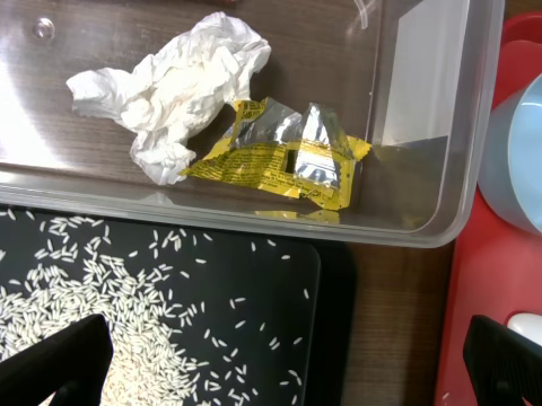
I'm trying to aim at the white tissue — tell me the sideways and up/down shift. 2.6 inches to the left and 1.4 inches up
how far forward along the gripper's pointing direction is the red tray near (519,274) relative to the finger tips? 6.0 inches
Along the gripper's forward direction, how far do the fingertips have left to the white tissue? 5.0 inches
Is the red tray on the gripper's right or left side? right
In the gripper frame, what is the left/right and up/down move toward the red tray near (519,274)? 6.8 inches to the right and 3.8 inches down
